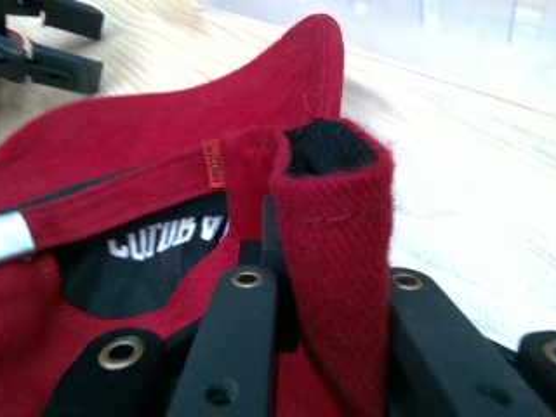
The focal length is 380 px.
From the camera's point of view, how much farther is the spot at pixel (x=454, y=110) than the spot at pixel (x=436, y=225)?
Looks like 3.0cm.
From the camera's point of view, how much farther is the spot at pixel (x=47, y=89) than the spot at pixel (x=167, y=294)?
Looks like 12.4cm.
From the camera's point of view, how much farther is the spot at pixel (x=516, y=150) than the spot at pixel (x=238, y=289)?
Looks like 8.5cm.
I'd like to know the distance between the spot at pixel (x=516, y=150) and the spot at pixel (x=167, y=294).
About 15.8cm apart.
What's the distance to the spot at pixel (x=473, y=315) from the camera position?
The camera is 12.8cm from the spot at pixel (x=473, y=315).
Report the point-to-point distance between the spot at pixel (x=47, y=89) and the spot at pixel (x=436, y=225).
Just about 28.5cm.
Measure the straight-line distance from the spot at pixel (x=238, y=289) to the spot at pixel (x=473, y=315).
About 9.4cm apart.
